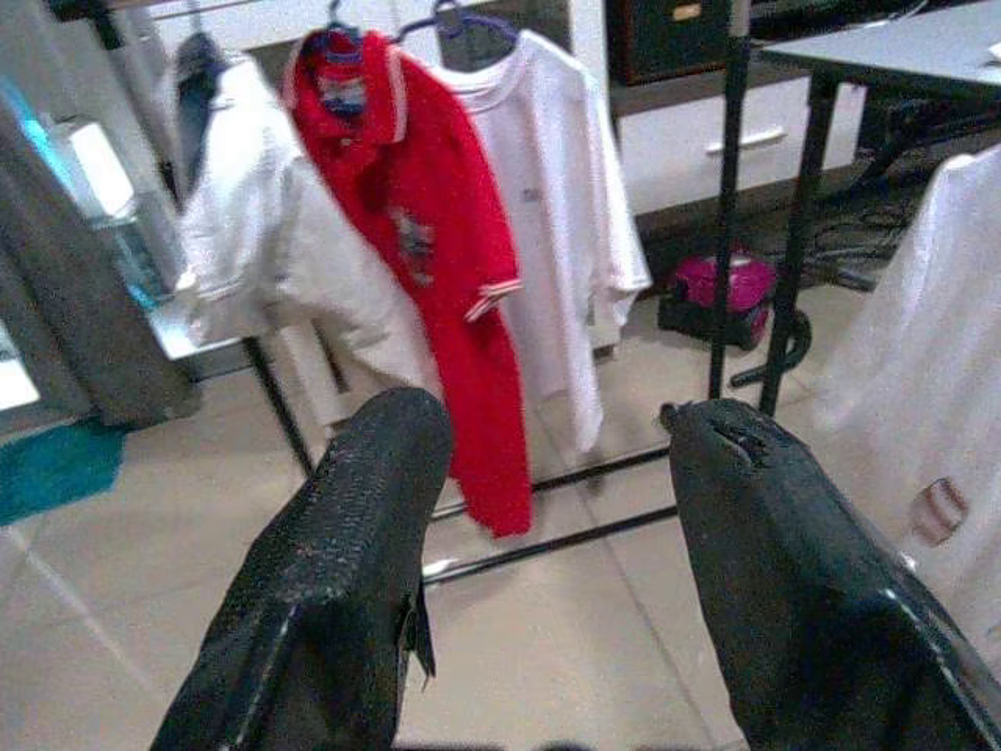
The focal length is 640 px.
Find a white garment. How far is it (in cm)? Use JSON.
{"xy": [276, 254], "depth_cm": 62.7}
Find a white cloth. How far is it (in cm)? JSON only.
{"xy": [537, 108], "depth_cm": 65.2}
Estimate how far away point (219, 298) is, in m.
0.63
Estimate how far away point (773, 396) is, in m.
1.12
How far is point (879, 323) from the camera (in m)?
0.50
